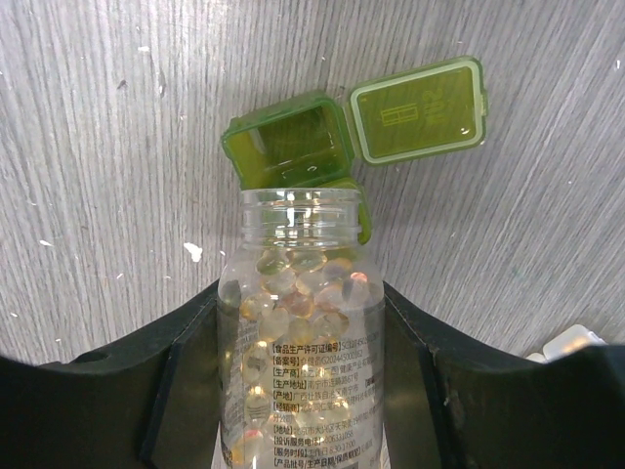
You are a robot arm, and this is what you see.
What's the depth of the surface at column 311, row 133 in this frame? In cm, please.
~14.1 cm
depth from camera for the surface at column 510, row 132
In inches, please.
~6.1 in
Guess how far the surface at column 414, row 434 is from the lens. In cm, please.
~7.9 cm
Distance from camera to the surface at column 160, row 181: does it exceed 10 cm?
Yes
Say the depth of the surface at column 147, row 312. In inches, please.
~7.5 in
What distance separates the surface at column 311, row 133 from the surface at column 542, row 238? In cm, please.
~12.7 cm
